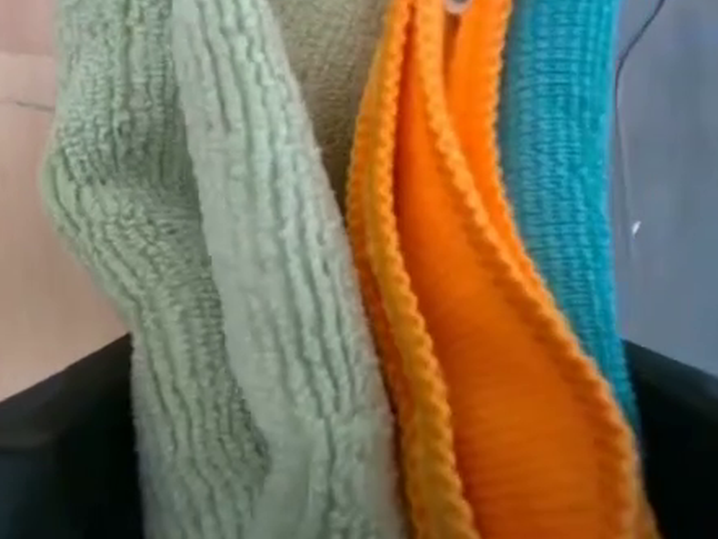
1. If the end effector should aim straight at the pale green towel at pixel (160, 132), what in-plane move is needed? Reply in plain English.
Approximately 31 mm to the left and 44 mm up.
2. The orange towel at pixel (518, 443) closer than 20 mm to the fingertips? (Y/N)
N
3. please estimate depth for the pale green towel at pixel (160, 132)
Reply in plain English.
Looks like 77 mm.
